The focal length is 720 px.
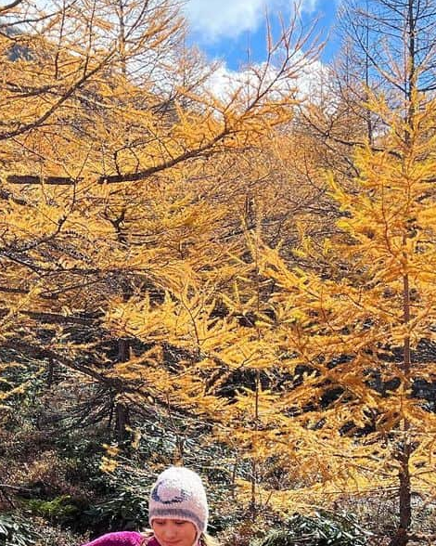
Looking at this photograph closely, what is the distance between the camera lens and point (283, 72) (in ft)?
19.3

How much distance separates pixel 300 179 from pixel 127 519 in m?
9.69

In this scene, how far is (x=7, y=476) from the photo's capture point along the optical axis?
9.28 metres

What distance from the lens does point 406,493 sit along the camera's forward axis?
232 inches

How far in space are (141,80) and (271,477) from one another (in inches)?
185

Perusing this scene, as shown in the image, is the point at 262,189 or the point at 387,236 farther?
the point at 262,189

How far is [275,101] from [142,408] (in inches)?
158

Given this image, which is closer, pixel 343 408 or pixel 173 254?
pixel 343 408

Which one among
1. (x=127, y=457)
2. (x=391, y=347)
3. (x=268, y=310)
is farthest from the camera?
(x=268, y=310)

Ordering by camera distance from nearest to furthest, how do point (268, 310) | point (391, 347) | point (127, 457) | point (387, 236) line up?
point (387, 236)
point (391, 347)
point (127, 457)
point (268, 310)

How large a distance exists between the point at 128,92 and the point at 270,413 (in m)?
3.16

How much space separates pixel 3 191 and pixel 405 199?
3.77 meters

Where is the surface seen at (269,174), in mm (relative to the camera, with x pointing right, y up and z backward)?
(1024, 1996, -16069)

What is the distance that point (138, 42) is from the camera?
6521 millimetres

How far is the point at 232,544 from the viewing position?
6.44 meters

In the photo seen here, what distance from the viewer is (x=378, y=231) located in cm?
591

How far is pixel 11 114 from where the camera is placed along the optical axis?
21.9ft

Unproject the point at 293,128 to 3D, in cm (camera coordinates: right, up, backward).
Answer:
(186, 360, -2001)

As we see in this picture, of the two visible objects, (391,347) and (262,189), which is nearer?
(391,347)

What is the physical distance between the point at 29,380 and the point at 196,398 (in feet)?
22.0

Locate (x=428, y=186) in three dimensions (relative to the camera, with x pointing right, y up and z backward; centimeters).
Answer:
(158, 62, -598)

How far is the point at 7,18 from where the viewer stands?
270 inches

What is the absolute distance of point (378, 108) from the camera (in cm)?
633
